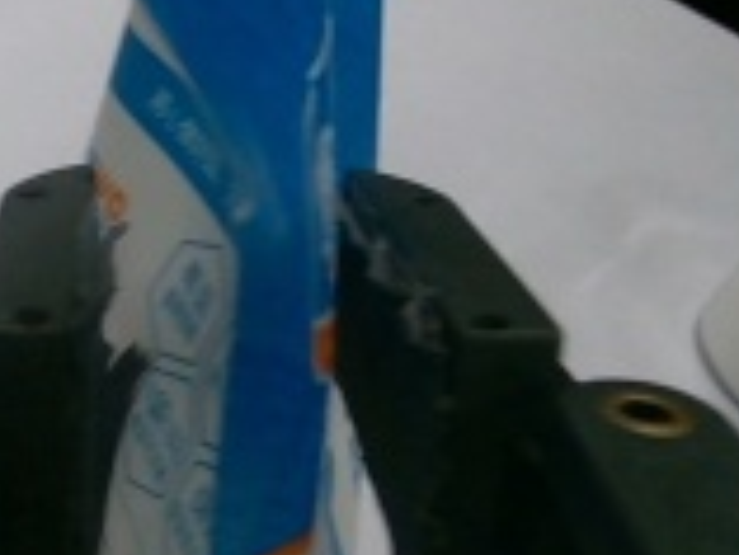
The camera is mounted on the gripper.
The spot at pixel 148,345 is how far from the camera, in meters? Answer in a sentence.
Looking through the camera, the spot at pixel 148,345 is about 0.093 m away.
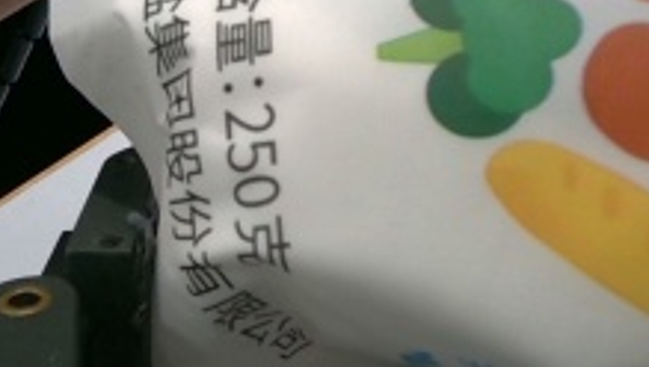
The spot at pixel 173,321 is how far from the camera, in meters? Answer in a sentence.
Looking through the camera, the spot at pixel 173,321 is about 0.076 m away.
